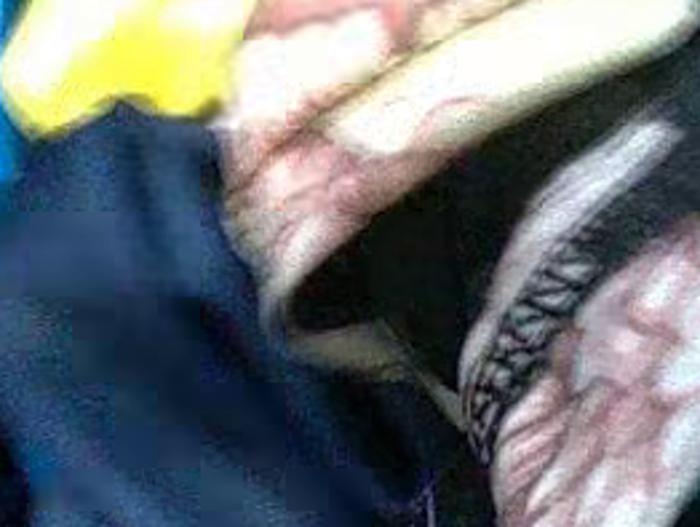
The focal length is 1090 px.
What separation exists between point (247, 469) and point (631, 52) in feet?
0.188

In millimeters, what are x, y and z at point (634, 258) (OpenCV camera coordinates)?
(20, 0, 75)

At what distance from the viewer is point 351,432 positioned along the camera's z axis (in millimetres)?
114

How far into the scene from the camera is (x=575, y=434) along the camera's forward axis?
0.075 m

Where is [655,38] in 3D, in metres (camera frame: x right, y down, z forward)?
(0.022, -0.016, 0.080)

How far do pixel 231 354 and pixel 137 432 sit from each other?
0.013 meters

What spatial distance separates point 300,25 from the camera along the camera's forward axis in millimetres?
97

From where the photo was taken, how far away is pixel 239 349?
10.9 cm

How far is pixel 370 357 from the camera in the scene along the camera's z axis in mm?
105

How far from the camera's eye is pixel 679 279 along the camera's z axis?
0.238ft

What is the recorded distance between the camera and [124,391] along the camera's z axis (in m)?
0.110

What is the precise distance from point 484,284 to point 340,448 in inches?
1.26

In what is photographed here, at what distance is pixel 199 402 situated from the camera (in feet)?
0.364

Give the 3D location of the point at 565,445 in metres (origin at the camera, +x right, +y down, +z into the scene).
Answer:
(0.015, 0.013, 0.075)

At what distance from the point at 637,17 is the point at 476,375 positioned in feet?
0.097

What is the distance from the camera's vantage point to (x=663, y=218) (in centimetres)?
7.5
